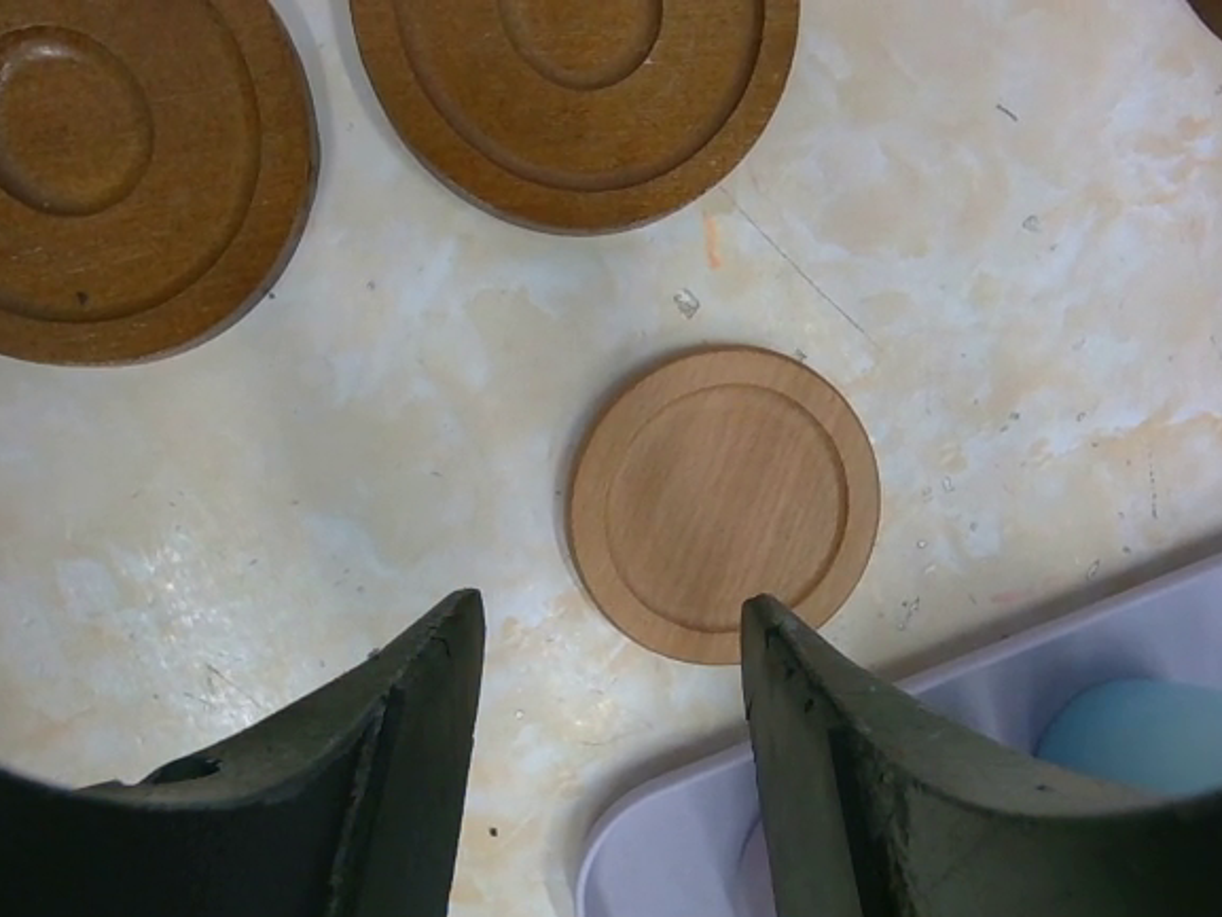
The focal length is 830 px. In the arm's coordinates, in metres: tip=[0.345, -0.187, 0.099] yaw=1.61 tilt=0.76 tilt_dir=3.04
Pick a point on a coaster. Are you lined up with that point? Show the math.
Coaster: pixel (727, 477)
Going straight down, the gripper lands at: (580, 548)
Offset right in the image ≈ 0.041 m
Offset up in the image ≈ 0.018 m
Image right, in the arm's axes = (cos(yaw), sin(yaw)) = (cos(1.61), sin(1.61)) = (-0.039, 0.999)
Image up, in the arm's axes = (-sin(yaw), cos(yaw)) = (-0.999, -0.039)
Move = offset right × image right + offset up × image up = 0.041 × (-0.039, 0.999) + 0.018 × (-0.999, -0.039) = (-0.020, 0.040) m
Goal = tip + move = (0.345, -0.187) + (-0.020, 0.040) = (0.325, -0.147) m
Distance to move = √((-0.020)² + 0.040²) = 0.045 m
Lined up (within 0.02 m)? 0.045 ≥ 0.02, so no
